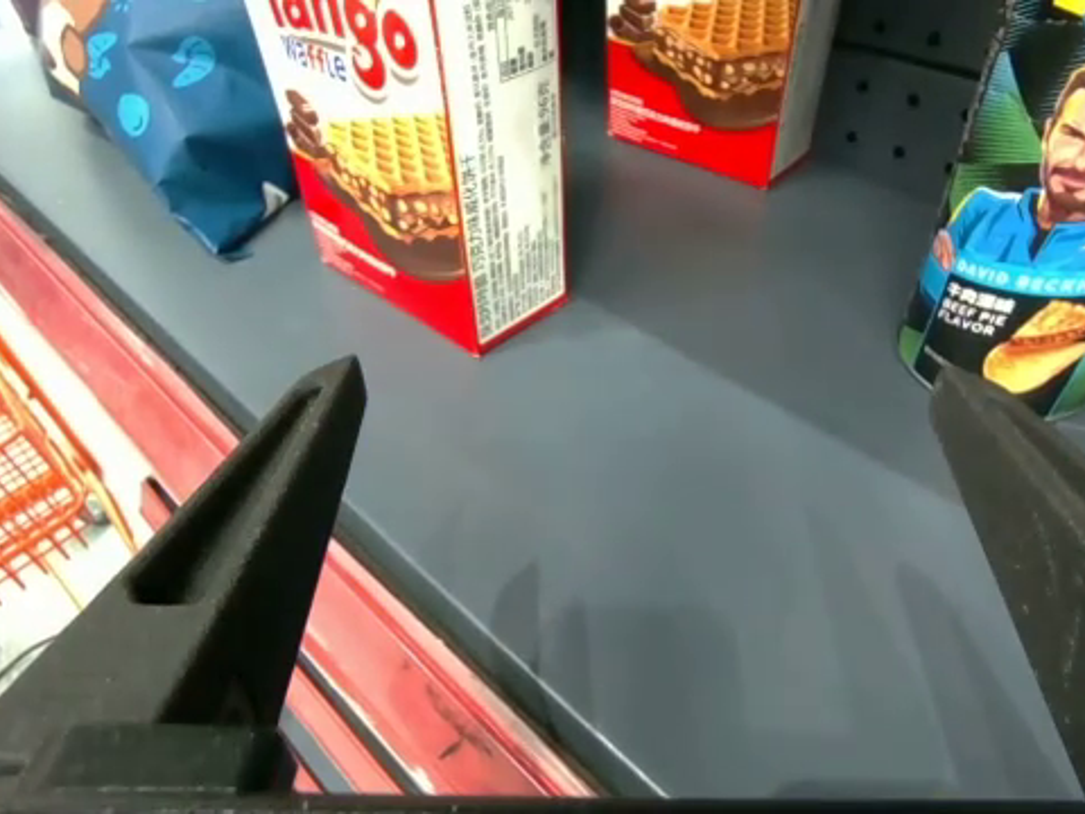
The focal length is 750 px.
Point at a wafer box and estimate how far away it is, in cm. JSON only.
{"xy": [414, 80], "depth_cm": 23.1}
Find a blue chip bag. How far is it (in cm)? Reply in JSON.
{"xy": [154, 59], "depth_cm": 30.7}
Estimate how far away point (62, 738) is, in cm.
6.0
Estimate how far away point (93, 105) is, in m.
0.32
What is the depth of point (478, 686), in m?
0.21
